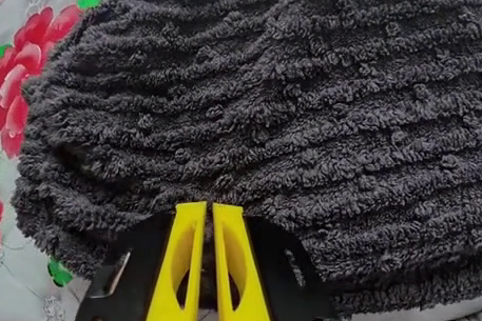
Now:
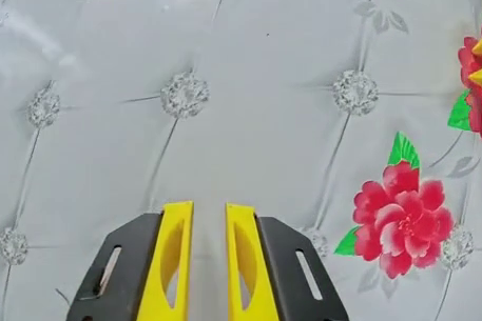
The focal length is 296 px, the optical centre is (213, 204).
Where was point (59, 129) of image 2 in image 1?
out of view
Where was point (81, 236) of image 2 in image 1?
hidden
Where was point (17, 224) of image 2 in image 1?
out of view
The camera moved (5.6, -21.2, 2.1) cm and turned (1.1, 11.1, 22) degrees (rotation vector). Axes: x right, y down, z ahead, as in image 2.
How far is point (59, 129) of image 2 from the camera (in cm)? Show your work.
Same point in image 1: out of view, so can't triangulate
Depth ≈ 22.1 cm
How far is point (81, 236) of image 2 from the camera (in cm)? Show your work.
Same point in image 1: hidden, so can't triangulate
Depth ≈ 22.3 cm
